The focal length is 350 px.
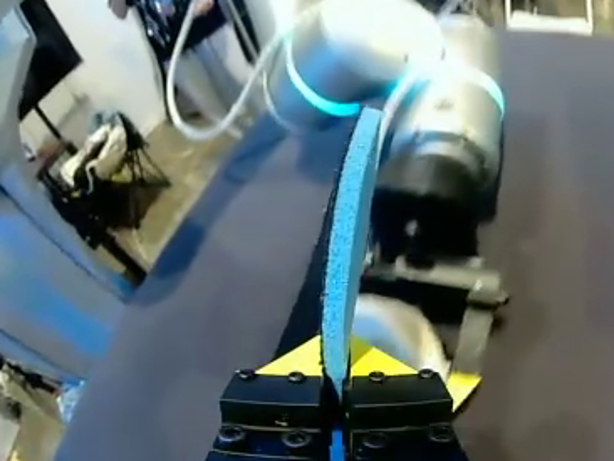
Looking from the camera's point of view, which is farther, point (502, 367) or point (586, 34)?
point (586, 34)

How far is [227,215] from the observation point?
45.6 cm

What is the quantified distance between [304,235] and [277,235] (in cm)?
3.4

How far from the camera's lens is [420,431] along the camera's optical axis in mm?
73

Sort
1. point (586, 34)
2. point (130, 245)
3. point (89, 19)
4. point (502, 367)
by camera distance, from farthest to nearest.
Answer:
point (89, 19), point (130, 245), point (586, 34), point (502, 367)

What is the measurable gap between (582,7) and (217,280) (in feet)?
11.353

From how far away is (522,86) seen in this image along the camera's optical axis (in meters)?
0.403

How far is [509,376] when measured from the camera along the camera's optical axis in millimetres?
217

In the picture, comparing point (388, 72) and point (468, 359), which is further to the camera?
point (388, 72)

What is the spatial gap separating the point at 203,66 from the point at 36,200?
47.15 inches

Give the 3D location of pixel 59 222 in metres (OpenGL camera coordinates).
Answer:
(-0.538, 0.008, -0.629)

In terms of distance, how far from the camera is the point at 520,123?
36.4 centimetres

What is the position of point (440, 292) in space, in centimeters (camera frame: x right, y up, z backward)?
(9.1, -4.4, -22.9)

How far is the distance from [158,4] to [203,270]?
1.483 m

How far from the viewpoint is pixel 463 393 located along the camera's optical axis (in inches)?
7.36

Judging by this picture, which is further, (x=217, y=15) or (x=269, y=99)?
(x=217, y=15)

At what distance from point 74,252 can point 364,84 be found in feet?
2.277

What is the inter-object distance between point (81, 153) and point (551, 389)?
236.6cm

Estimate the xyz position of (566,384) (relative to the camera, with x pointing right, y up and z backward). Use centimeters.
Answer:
(18.7, -12.0, -19.2)

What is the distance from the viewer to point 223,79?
61.87 inches

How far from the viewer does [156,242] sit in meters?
1.828

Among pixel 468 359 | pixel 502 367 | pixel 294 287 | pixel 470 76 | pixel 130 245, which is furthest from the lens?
pixel 130 245

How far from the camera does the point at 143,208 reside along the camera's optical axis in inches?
83.65
